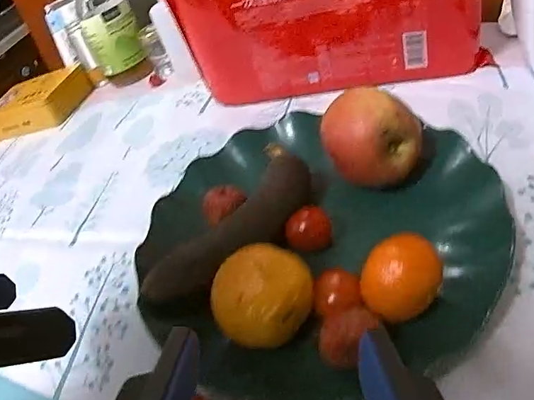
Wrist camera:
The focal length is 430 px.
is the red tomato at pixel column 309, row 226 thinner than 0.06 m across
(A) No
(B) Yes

(B)

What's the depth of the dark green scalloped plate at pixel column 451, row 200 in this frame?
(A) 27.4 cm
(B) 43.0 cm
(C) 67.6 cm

(A)

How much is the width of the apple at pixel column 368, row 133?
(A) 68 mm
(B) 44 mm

(A)

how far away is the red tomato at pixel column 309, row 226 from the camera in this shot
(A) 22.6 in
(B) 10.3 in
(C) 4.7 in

(B)

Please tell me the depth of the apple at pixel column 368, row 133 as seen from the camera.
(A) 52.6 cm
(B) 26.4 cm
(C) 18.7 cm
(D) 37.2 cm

(B)

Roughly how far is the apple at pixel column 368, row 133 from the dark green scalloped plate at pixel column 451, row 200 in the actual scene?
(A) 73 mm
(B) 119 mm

(A)

